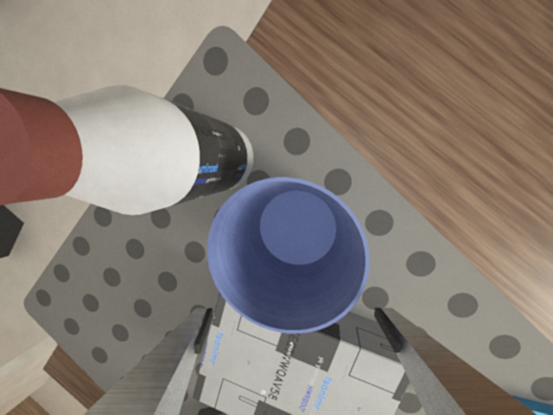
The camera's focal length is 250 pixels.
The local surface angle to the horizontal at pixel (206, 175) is 90°.
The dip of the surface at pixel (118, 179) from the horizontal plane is 65°.
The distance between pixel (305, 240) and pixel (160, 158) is 5 in.
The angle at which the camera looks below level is 75°.
